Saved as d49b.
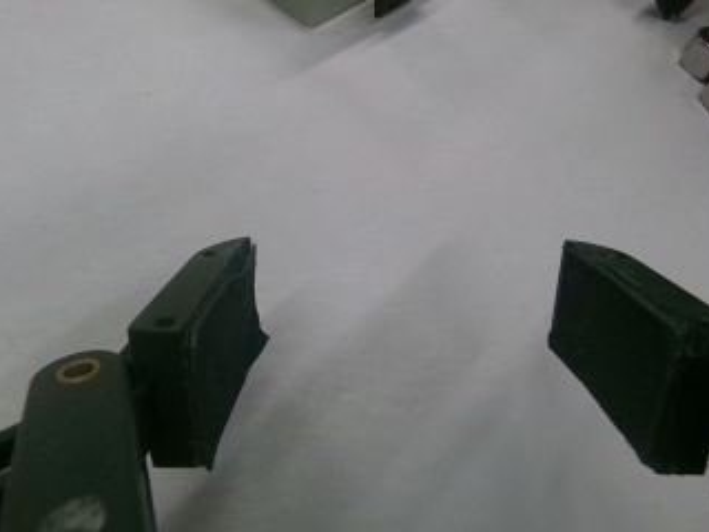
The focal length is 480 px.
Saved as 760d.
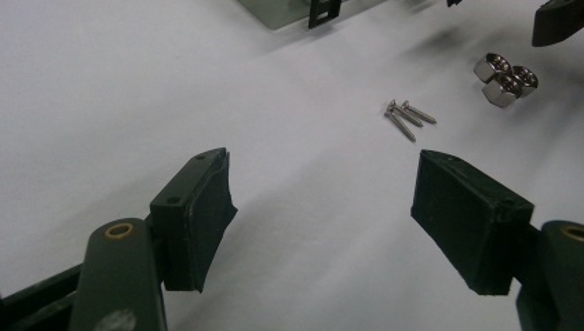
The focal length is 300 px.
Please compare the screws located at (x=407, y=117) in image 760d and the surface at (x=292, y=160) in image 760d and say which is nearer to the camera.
The surface at (x=292, y=160) in image 760d.
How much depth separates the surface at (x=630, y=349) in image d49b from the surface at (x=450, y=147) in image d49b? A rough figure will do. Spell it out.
Eight centimetres.
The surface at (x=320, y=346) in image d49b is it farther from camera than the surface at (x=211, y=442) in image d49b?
Yes.
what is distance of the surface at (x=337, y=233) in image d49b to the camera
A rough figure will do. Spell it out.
Fourteen centimetres.
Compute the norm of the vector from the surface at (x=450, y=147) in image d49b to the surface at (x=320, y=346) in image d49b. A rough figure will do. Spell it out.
Eight centimetres.
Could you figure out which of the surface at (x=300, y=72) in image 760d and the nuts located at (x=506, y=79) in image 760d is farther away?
The nuts located at (x=506, y=79) in image 760d.
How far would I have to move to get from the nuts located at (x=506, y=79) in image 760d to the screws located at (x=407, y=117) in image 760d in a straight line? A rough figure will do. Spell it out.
Nine centimetres.
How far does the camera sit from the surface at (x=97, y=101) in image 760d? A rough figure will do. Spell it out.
Fourteen centimetres.
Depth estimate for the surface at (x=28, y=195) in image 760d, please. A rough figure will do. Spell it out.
Eleven centimetres.
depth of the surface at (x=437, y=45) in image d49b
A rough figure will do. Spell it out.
Eighteen centimetres.
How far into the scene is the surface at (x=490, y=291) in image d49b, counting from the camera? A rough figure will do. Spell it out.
Fourteen centimetres.
